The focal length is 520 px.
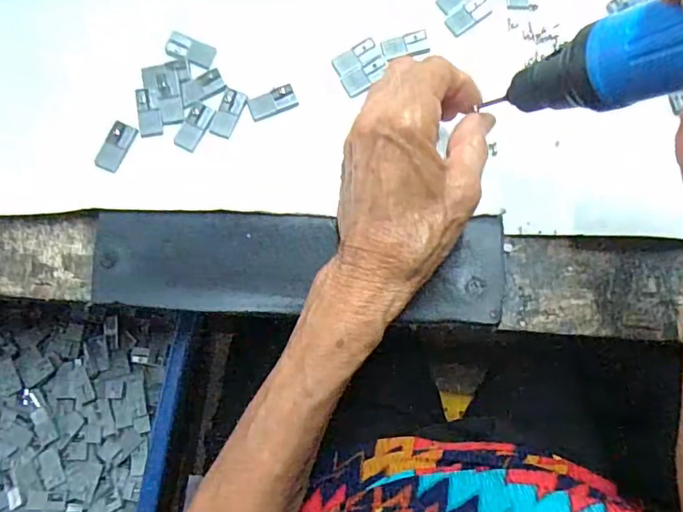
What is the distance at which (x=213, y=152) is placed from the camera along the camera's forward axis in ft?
0.951

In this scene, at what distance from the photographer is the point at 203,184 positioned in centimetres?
27.7

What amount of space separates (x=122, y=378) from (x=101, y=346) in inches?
1.28

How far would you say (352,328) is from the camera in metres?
0.223

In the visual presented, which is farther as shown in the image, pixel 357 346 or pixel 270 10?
pixel 270 10

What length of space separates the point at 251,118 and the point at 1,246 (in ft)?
0.501

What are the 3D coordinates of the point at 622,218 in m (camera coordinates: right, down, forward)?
(0.149, -0.020, 0.275)

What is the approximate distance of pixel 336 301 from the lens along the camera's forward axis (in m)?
0.231

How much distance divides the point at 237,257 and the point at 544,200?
6.67 inches

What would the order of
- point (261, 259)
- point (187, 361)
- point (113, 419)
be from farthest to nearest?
point (113, 419) → point (187, 361) → point (261, 259)

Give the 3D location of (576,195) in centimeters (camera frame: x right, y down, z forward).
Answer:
(12.9, -3.3, 28.3)

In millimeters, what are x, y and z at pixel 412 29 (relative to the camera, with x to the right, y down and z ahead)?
(41, -132, 302)

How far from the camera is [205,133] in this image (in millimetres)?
292

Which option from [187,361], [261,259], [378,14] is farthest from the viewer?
[187,361]

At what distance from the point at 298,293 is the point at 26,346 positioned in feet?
0.961

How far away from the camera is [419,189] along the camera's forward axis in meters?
0.220

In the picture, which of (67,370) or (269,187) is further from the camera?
(67,370)

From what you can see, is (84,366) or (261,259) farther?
(84,366)

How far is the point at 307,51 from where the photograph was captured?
0.991 feet

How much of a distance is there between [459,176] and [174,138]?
0.525ft

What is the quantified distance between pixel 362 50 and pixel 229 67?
0.077 metres

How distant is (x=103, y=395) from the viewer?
0.419 metres

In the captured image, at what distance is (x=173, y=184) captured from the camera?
0.911 feet
